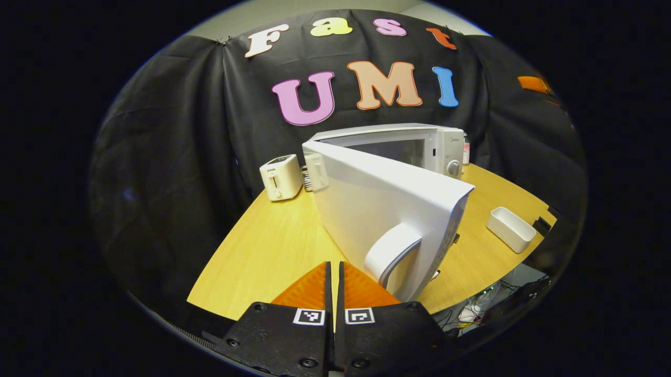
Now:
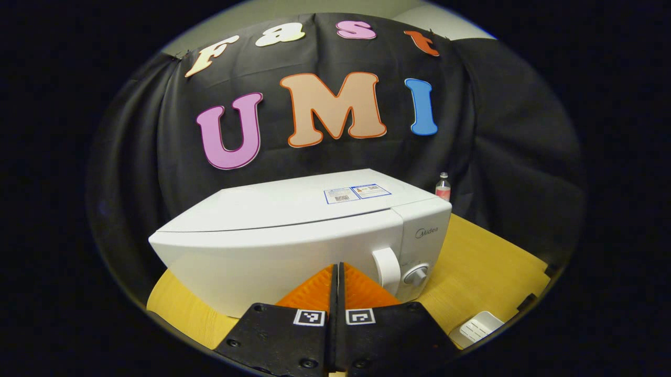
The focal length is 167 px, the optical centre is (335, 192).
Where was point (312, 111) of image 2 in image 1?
[372, 86]
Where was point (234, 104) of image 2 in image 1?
[309, 79]
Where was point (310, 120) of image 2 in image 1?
[371, 92]
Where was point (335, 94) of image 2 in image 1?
[386, 76]
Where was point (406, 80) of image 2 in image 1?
[433, 68]
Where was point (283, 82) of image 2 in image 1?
[349, 66]
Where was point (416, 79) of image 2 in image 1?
[440, 67]
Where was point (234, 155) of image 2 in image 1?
[311, 115]
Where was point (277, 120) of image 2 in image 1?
[345, 91]
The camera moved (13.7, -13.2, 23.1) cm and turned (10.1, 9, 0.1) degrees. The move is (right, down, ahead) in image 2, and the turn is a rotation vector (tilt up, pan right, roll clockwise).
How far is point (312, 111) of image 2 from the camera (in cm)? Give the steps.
In image 1: (372, 86)
Lens distortion: too large to triangulate
Estimated depth: about 48.9 cm
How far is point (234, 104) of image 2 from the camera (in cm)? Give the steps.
In image 1: (309, 79)
Lens distortion: too large to triangulate
Estimated depth: about 44.7 cm
